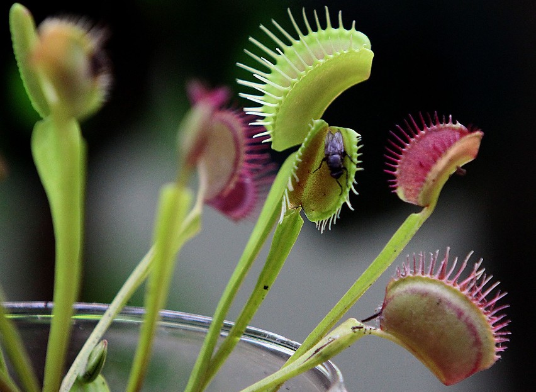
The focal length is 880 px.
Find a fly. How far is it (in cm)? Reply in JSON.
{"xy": [335, 156], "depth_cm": 10.8}
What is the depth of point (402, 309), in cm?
10.3
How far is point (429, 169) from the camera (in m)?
0.107
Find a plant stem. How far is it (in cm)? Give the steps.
Pixel: (366, 279)
Endpoints: (285, 365), (435, 202)
Size in the image = sqrt((435 - 285)^2 + (365 - 202)^2) = 222 px
Real size: about 2.8 cm
Distance = focal length * real size / size in the image = 880 * 2.8 / 222 = 11.1 cm
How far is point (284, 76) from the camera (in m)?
0.110
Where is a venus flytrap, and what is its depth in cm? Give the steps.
Pixel: (424, 187)
Endpoints: (292, 361), (452, 123)
Size in the image = sqrt((452 - 292)^2 + (361 - 123)^2) = 287 px
Real size: about 3.5 cm
Distance = focal length * real size / size in the image = 880 * 3.5 / 287 = 10.7 cm
